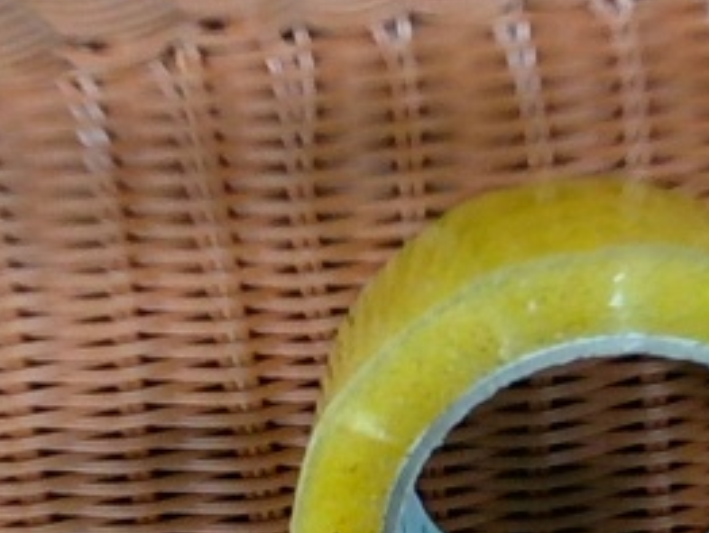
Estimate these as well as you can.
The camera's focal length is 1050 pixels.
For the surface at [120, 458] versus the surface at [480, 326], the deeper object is the surface at [120, 458].
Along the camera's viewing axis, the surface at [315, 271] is 21.7 cm out.
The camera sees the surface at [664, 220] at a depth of 17.3 cm.
